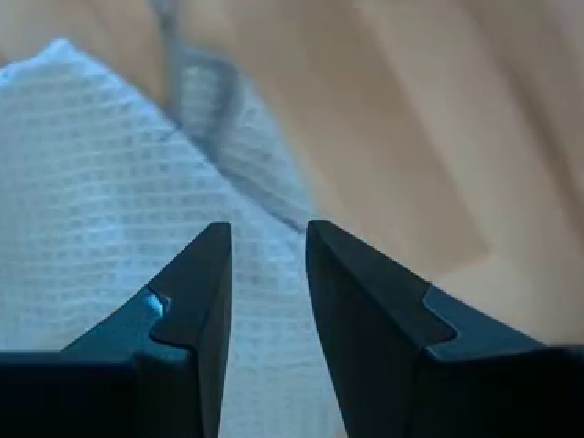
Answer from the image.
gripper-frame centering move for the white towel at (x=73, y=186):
7.9 centimeters to the left, then 2.8 centimeters down
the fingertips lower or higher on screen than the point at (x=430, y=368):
higher
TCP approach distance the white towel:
10.0 centimeters
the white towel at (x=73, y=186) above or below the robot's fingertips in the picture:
above
